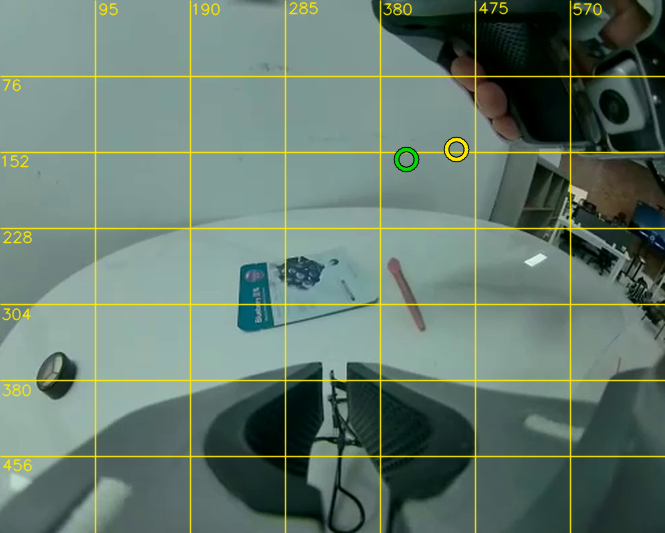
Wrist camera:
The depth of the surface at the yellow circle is 54.8 centimetres.
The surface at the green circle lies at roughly 51.0 centimetres from the camera.
